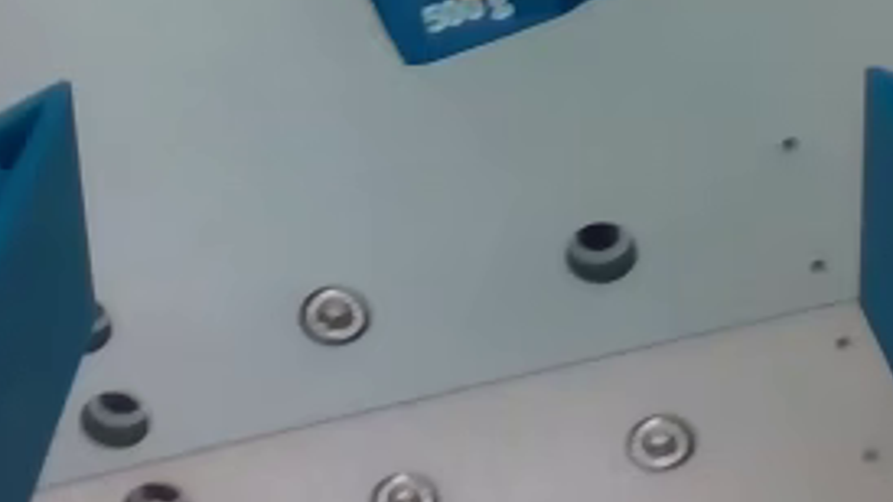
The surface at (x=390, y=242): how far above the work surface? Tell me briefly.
It's 0 millimetres up.
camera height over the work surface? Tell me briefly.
It's 432 millimetres up.
